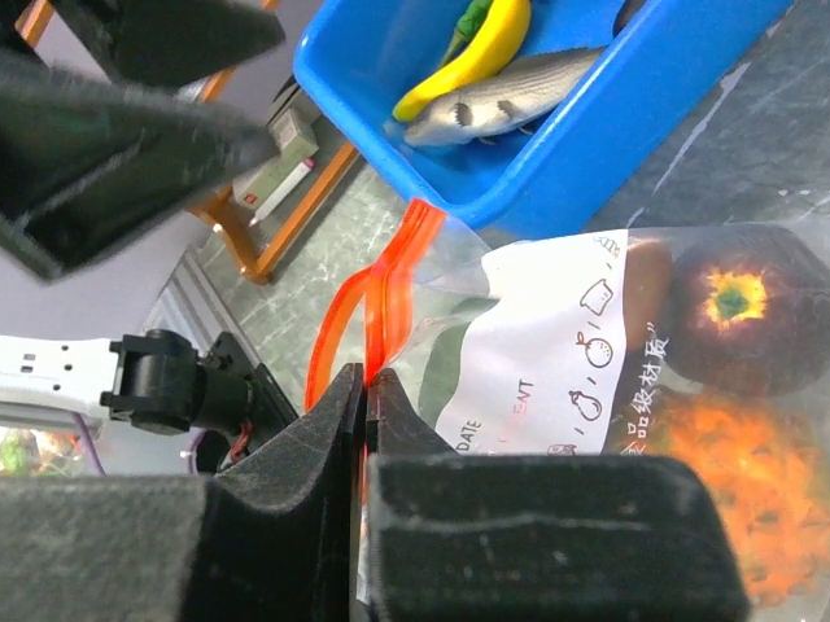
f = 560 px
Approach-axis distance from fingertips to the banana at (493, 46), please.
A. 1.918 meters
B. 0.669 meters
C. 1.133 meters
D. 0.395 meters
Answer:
D
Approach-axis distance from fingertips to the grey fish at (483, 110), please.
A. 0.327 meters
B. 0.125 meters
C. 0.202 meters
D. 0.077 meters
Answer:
A
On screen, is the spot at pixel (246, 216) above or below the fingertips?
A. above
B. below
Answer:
A
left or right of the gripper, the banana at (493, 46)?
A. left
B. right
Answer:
B
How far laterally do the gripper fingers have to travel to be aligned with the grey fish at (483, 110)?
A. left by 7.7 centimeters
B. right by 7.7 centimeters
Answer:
B
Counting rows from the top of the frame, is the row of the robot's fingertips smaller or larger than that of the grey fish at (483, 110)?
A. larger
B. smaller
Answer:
A
